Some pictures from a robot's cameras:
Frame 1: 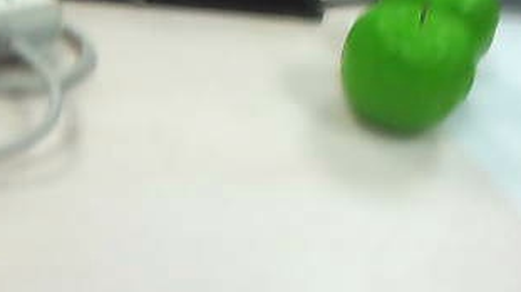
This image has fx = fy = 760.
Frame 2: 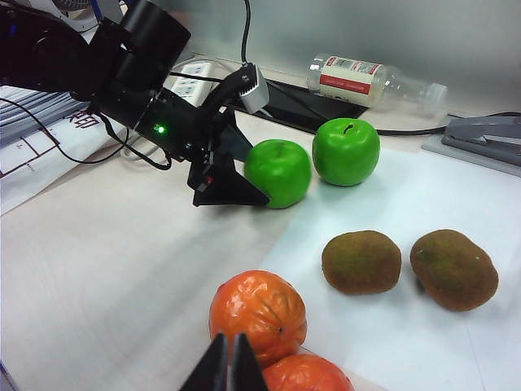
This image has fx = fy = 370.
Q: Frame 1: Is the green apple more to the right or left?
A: right
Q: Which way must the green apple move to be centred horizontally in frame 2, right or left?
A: left
